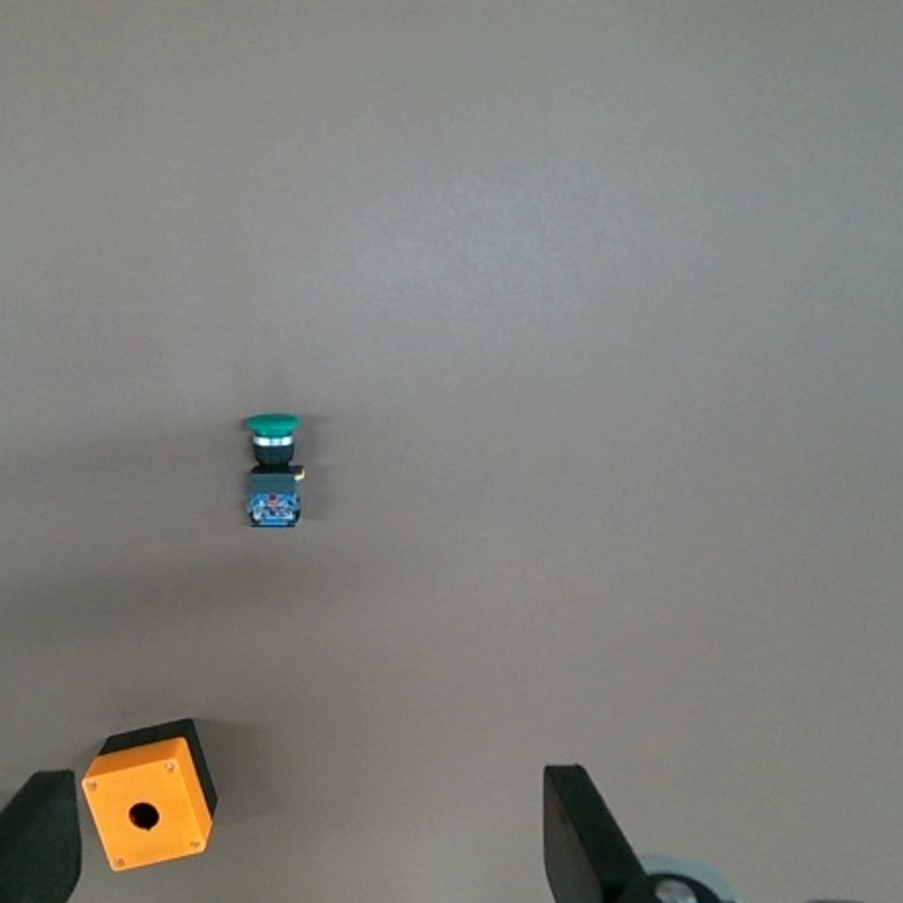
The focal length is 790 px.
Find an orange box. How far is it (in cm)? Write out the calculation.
Pixel: (148, 787)
Opposite edges: (134, 732), (166, 859)
Span in pixels = √((166 − 134)² + (859 − 732)²) = 131 px
Physical span ≈ 9.8 cm
Distance from the camera = focal length × physical span / span in pixels = 790 × 9.8 / 131 = 59.1 cm
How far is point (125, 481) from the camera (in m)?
0.592
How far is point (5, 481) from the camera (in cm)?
59.0
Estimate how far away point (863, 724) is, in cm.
64.2
